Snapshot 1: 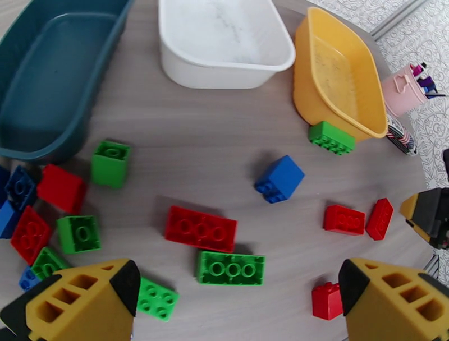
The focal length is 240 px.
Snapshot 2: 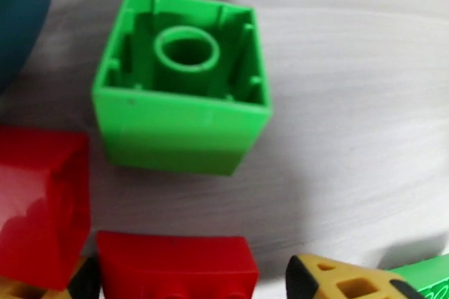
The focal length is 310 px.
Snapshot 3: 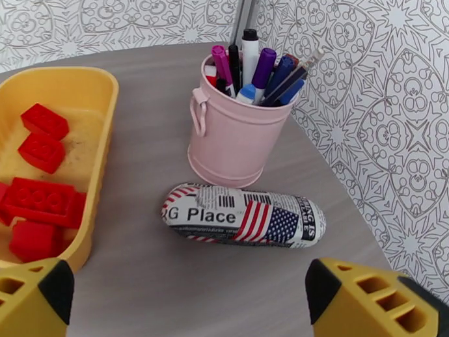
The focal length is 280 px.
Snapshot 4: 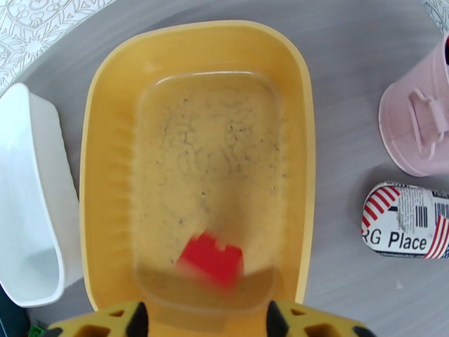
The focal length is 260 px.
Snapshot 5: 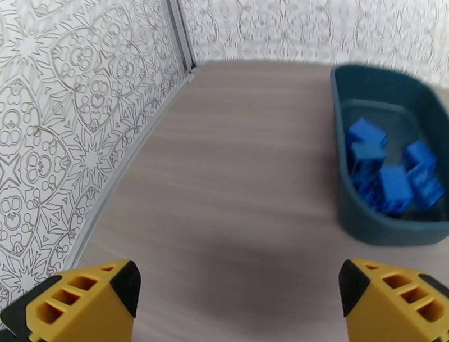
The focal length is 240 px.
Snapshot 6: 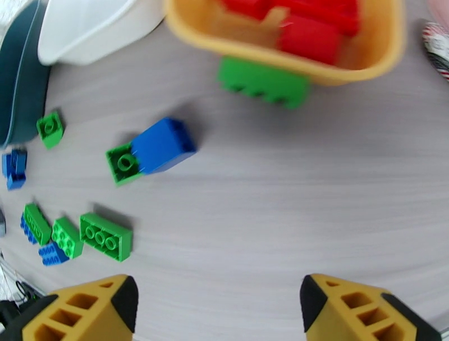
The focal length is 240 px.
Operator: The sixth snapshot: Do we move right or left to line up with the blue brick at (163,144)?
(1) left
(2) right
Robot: (1)
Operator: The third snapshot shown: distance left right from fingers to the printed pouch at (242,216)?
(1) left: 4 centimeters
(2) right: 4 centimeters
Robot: (2)
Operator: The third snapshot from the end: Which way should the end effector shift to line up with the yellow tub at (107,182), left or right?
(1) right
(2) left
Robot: (2)
